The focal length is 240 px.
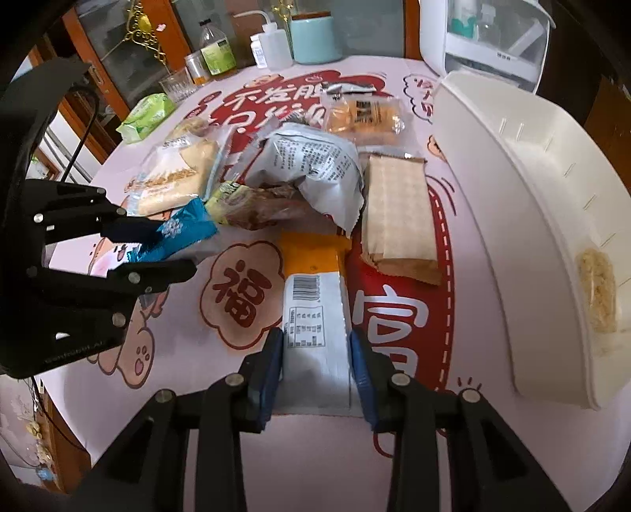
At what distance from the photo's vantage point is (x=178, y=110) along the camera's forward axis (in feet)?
1.343

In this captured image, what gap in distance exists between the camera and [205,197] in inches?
8.82

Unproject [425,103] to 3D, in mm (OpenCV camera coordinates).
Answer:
(165, -254, 273)

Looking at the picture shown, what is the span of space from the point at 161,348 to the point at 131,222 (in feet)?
0.384

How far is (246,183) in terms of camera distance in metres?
0.169

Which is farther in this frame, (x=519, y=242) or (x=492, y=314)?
(x=492, y=314)

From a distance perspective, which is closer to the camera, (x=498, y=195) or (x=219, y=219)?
(x=498, y=195)

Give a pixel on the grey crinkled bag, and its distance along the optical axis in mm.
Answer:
[316, 173], 156 mm

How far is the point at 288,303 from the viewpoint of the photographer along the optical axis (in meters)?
0.131

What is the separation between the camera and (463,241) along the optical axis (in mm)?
176

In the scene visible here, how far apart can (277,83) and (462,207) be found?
1.352ft

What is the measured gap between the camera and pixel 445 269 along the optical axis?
16.9 centimetres

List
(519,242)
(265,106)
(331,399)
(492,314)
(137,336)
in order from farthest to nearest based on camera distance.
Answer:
(265,106) → (137,336) → (492,314) → (519,242) → (331,399)

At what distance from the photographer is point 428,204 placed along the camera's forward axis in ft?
0.595

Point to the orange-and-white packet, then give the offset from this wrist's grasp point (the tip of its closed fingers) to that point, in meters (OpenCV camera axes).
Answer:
[316, 311], offset (-0.001, -0.015, -0.004)

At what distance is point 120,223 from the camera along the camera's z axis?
0.111m

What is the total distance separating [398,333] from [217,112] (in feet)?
1.480

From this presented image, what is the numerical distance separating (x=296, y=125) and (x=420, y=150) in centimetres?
14.5

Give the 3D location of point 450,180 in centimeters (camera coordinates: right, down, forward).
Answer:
(13.5, -9.2, 20.4)
